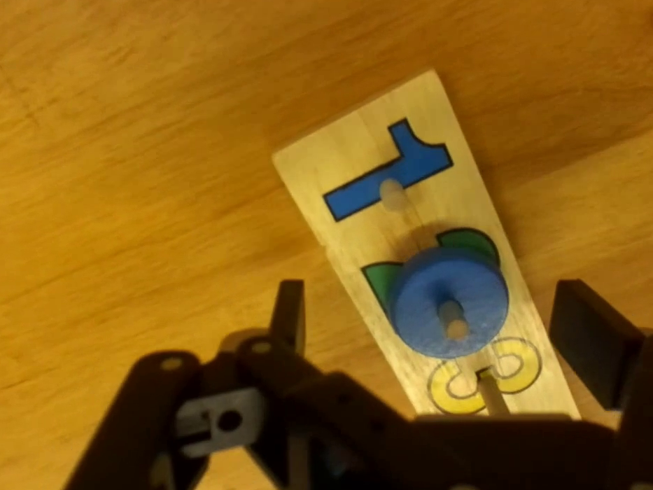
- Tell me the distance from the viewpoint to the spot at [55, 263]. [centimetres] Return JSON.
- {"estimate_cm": 17.8}
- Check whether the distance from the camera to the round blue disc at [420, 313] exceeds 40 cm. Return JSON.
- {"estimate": false}
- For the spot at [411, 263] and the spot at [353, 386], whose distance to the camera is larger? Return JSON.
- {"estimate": "spot at [411, 263]"}
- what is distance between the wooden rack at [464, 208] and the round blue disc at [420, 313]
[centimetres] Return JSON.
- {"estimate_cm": 3.7}
